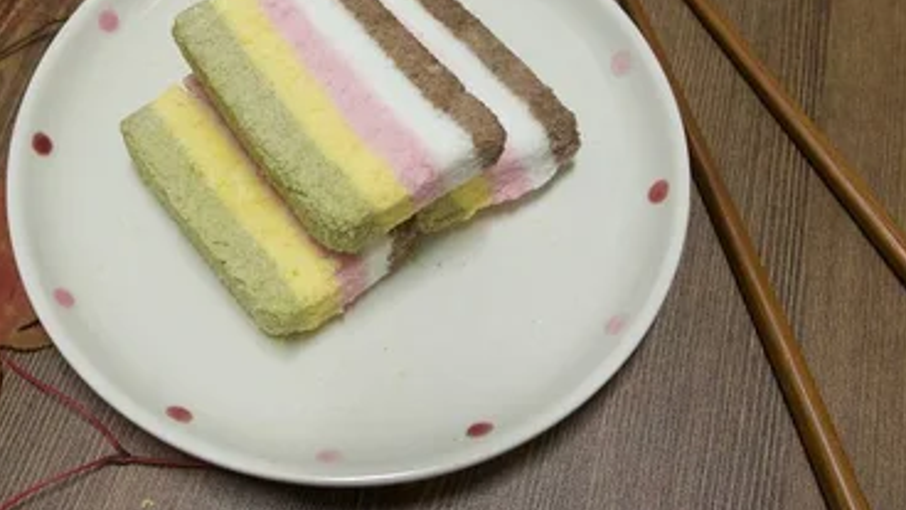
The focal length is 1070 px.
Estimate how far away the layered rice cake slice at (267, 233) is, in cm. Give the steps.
Endpoints: (120, 126), (359, 297)
Physical size ≈ 7.6 cm
Size in the image = √((359 − 120)² + (297 − 126)²) = 294 px
Depth = focal length × physical size ÷ size in the image = 1070 × 7.6 ÷ 294 = 27.7 cm
